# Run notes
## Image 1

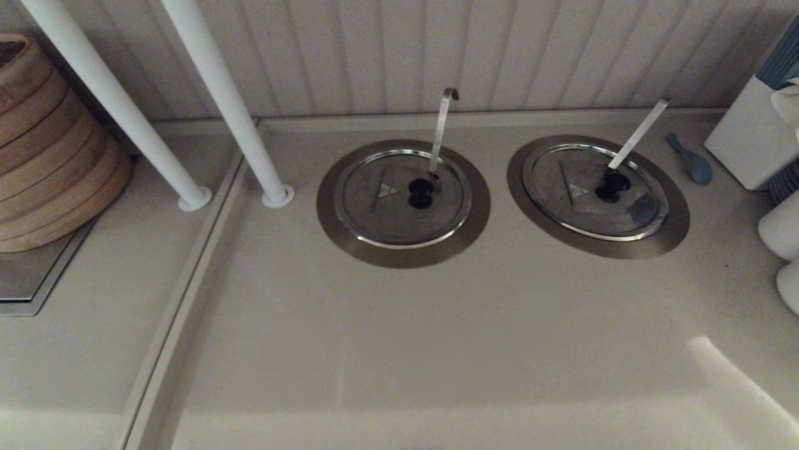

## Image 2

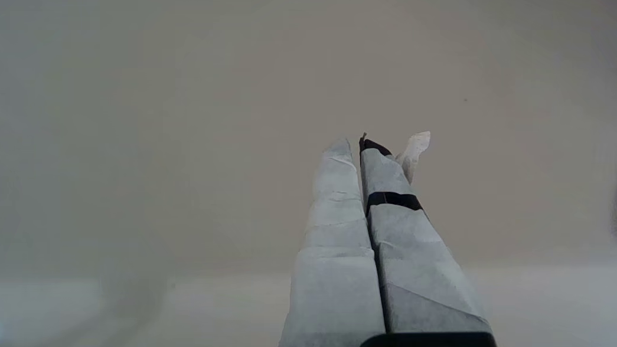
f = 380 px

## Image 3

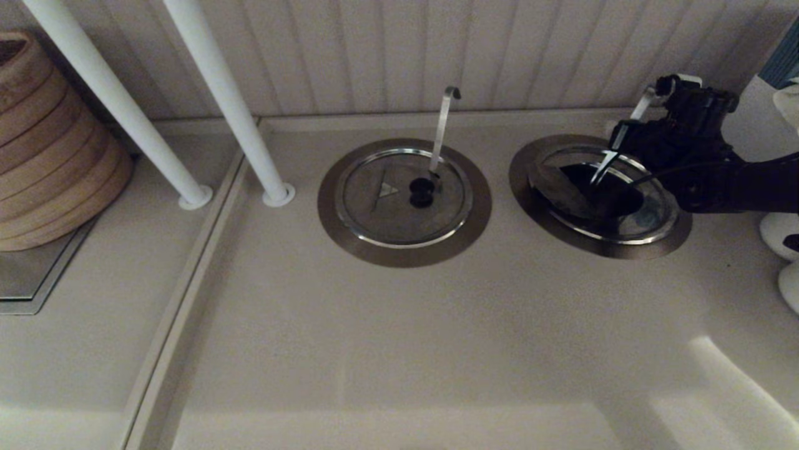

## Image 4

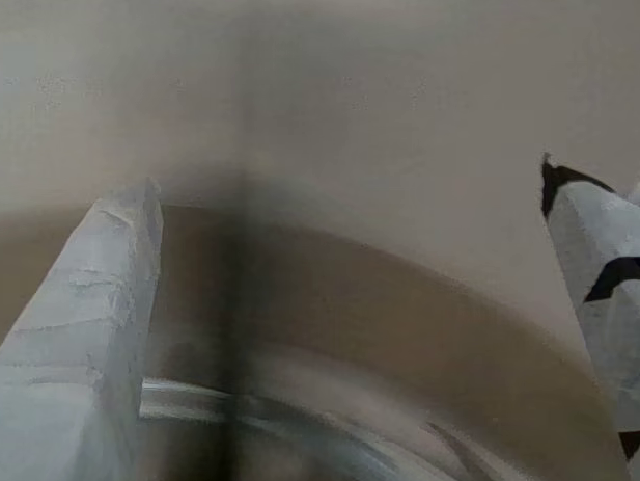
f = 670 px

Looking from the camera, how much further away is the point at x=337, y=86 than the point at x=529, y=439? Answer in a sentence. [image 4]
The camera's distance to the point at x=337, y=86 is greater than its distance to the point at x=529, y=439 by 5.1 cm.

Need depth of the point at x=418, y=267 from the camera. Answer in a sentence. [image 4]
The scene depth at the point at x=418, y=267 is 18.2 cm.

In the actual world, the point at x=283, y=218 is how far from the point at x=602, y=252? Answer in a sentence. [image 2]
In the real scene, the point at x=283, y=218 and the point at x=602, y=252 are separated by 21.1 cm, point to point.

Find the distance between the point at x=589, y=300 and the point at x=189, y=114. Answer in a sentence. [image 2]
The distance of the point at x=589, y=300 from the point at x=189, y=114 is about 29.5 cm.

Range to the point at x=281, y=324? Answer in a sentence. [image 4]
The camera is separated from the point at x=281, y=324 by 16.9 cm.

